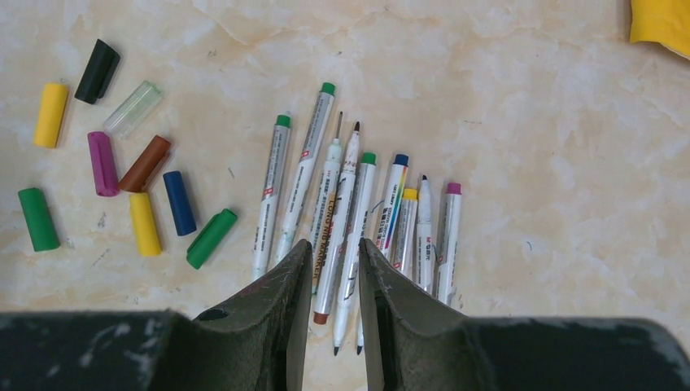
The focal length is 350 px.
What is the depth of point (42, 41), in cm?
23.4
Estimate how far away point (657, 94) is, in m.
0.253
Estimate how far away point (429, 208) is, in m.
0.237
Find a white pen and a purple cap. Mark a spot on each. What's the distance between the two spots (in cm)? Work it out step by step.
White pen: at (367, 164), depth ≈ 23.2 cm
Purple cap: at (99, 140), depth ≈ 22.4 cm
Difference in the image plane ≈ 17.4 cm
Depth difference = 23.2 - 22.4 = 0.8 cm
Distance = sqrt(difference in the image plane^2 + depth difference^2) = sqrt(17.4^2 + 0.8^2) = 17.4 cm
